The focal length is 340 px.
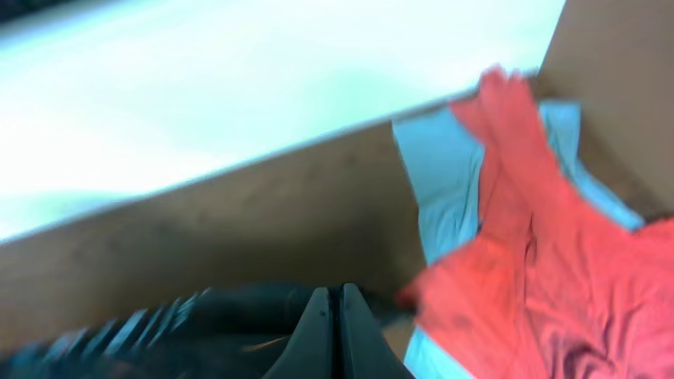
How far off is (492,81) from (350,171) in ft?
1.120

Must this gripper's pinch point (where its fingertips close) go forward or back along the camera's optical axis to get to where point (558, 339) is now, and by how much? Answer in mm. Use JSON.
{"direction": "forward", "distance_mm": 373}

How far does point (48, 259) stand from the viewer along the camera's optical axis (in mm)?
742

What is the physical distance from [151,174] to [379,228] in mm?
493

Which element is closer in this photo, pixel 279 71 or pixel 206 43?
pixel 206 43

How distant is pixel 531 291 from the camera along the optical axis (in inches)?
20.00

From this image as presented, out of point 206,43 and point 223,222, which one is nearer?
point 206,43

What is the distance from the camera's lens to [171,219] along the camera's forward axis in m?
0.735

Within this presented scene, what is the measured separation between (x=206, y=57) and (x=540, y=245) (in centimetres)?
60.4

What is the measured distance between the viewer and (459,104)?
2.353ft

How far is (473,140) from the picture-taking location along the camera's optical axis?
2.187 ft

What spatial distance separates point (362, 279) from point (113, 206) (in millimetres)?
603

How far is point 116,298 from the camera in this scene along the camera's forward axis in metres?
0.660

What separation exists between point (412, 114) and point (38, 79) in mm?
654

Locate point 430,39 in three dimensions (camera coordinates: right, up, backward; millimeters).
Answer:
(169, 261, -598)

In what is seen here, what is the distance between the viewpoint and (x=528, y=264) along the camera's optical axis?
0.526 meters

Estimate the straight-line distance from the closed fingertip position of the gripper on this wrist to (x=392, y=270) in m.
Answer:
0.510

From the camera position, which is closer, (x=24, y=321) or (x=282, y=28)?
(x=282, y=28)

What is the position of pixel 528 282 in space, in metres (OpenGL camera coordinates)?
(0.294, -0.143, -0.513)

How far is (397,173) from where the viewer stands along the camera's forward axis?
683 mm

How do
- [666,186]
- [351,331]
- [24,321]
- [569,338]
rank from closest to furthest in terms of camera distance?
[351,331] < [569,338] < [666,186] < [24,321]

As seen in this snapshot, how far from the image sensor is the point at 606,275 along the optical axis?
1.646ft

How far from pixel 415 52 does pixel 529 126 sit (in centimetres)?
25.2

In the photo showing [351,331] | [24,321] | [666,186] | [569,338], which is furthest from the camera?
[24,321]

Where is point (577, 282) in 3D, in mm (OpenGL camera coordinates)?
(361, -140, -501)

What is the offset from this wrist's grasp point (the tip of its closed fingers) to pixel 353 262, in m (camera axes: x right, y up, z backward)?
(0.035, -0.097, -0.510)

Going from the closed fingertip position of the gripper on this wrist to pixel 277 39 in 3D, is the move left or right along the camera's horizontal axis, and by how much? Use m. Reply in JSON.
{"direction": "left", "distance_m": 0.089}
